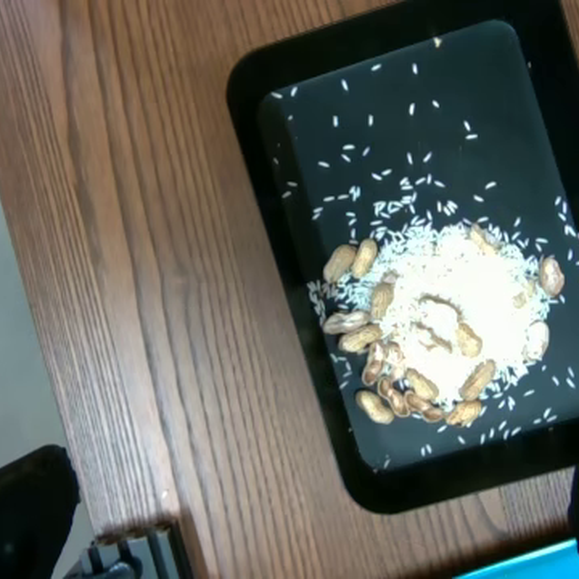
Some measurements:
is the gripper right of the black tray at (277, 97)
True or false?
True
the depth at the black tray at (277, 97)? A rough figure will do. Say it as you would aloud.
Thirteen inches
